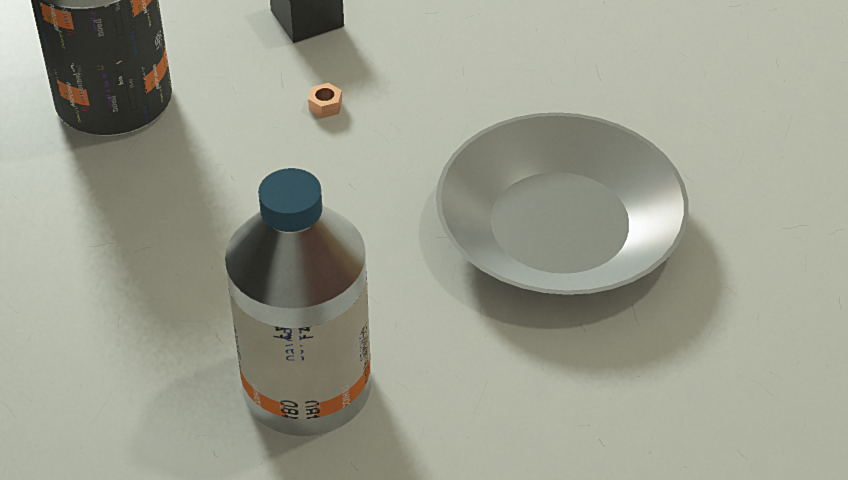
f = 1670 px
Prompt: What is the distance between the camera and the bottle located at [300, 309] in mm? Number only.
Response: 806

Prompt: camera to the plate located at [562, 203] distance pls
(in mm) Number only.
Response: 991

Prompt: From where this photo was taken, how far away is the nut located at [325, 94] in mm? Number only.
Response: 1055

